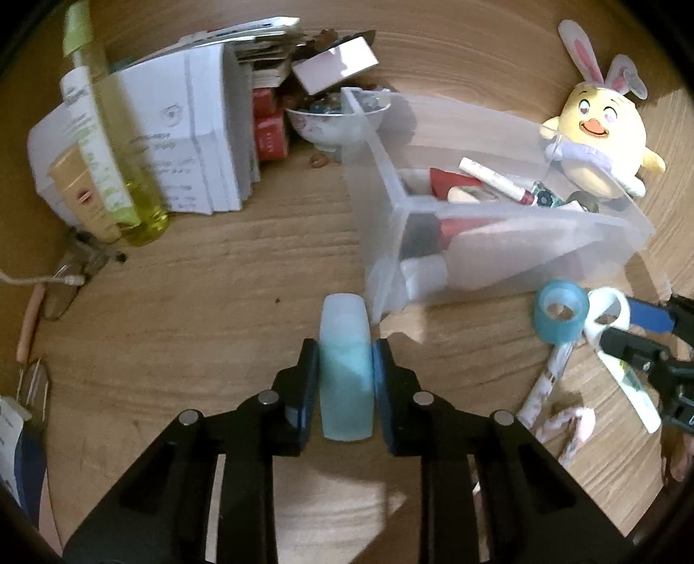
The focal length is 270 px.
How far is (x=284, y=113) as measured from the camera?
20.2 centimetres

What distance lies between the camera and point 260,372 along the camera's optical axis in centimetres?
12.3

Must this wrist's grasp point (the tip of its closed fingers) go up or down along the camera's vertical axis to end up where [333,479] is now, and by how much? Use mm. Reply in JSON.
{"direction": "down", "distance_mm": 53}

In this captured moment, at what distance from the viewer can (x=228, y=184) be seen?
0.567 ft

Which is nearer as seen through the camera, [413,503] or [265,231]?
[413,503]

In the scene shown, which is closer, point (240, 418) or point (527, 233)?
point (240, 418)

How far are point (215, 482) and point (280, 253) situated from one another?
0.461 feet

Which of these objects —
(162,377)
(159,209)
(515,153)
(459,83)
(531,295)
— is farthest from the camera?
(459,83)

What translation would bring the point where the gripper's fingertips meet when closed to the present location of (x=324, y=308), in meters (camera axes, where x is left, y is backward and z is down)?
(0.011, -0.004, -0.021)

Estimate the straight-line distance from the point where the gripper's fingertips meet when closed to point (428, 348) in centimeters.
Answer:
4.3

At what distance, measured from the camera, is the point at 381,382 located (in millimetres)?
91

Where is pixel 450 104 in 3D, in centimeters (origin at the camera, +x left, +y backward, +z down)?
(-8.9, -18.2, -15.3)

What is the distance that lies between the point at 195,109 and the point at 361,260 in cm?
14.9

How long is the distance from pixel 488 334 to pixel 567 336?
2.11 inches

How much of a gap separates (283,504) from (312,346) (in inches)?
3.03

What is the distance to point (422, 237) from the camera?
92 millimetres

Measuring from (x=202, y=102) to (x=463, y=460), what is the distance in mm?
207

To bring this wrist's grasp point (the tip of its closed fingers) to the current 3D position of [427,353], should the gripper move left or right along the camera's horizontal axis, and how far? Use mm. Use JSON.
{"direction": "right", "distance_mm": 42}

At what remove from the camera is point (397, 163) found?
0.231 meters

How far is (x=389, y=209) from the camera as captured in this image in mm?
84

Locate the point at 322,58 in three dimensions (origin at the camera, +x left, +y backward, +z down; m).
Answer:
(0.022, -0.174, -0.196)

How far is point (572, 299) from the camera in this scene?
0.399ft

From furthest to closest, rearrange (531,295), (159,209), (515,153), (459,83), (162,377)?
(459,83) > (515,153) > (159,209) > (531,295) > (162,377)

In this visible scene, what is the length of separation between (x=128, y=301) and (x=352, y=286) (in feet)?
0.522

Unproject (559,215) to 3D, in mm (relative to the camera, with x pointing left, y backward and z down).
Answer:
(-96, -90, -29)

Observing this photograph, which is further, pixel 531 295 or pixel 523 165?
pixel 523 165

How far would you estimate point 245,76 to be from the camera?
0.144m
